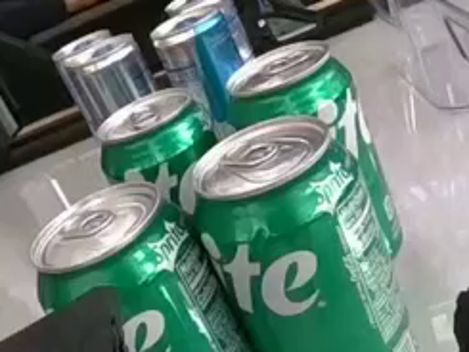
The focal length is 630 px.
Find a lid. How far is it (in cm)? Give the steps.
Pixel: (94, 230)
Endpoints: (31, 259), (158, 196)
Size in pixels = √((158 - 31)² + (259 - 196)²) = 142 px
Real size ≈ 5.2 cm
Distance = focal length · real size / size in pixels = 630 · 5.2 / 142 = 23.1 cm
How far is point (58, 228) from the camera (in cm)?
24.1
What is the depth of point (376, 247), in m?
0.235
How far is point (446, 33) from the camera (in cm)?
43.0
